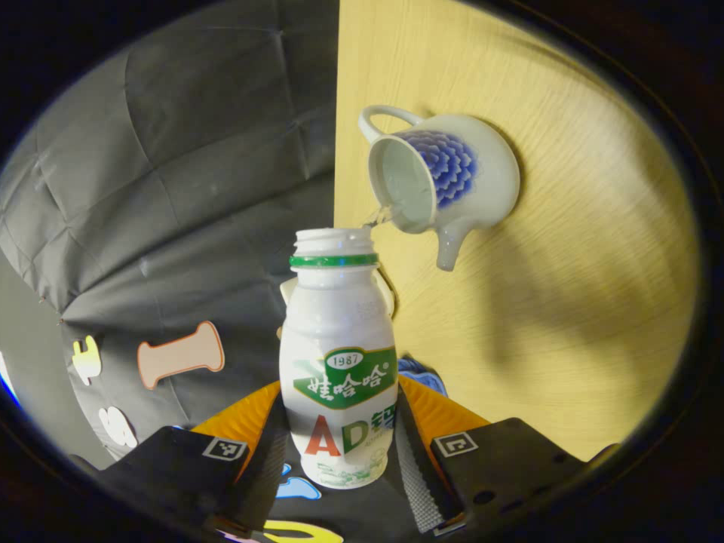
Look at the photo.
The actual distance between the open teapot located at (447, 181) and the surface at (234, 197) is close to 65.0 cm.
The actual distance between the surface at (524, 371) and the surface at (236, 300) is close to 67.7 cm.
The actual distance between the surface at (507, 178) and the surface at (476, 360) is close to 26.5 cm.
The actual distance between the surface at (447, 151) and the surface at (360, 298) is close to 10.3 cm.
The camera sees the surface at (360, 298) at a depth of 9.7 cm.
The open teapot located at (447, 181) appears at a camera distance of 11.8 cm.
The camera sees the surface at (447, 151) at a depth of 11.5 cm.
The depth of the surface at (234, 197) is 59.5 cm.
